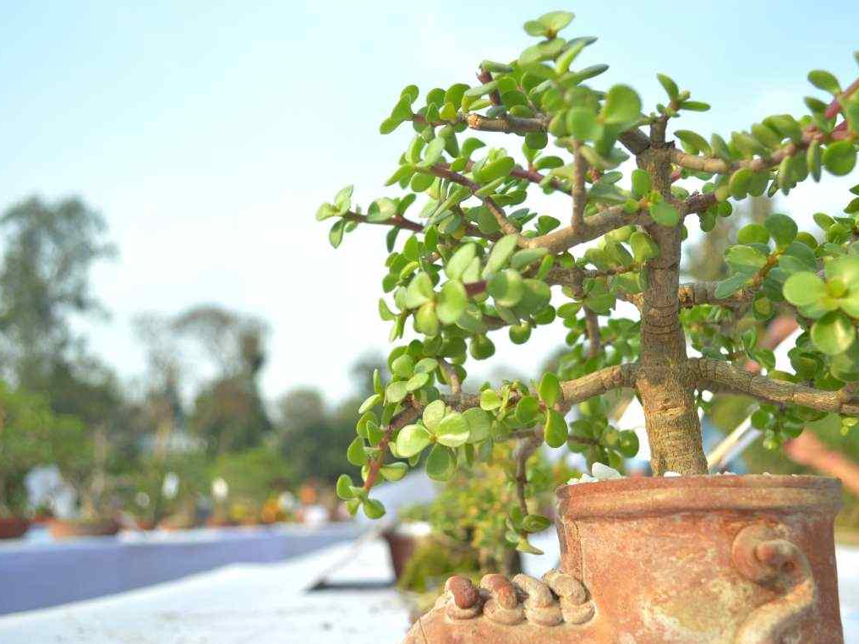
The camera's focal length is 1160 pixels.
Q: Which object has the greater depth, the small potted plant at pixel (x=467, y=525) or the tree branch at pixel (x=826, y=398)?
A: small potted plant
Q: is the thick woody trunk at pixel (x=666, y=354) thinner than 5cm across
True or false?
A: True
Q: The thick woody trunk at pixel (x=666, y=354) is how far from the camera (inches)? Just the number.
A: 24.3
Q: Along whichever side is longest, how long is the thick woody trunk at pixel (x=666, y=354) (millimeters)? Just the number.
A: 168
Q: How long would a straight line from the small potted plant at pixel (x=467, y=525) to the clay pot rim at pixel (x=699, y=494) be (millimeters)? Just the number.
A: 786
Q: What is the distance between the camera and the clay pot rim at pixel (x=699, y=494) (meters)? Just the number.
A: 0.535
